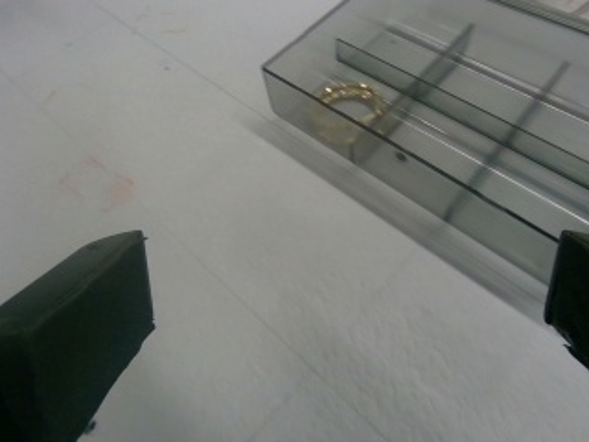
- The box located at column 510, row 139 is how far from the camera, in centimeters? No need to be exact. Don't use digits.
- twenty-two centimetres
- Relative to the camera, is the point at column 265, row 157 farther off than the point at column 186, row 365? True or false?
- true
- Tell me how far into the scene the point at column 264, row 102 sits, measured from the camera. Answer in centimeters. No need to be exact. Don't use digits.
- twenty-six centimetres
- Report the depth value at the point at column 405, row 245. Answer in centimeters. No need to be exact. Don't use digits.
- twenty centimetres
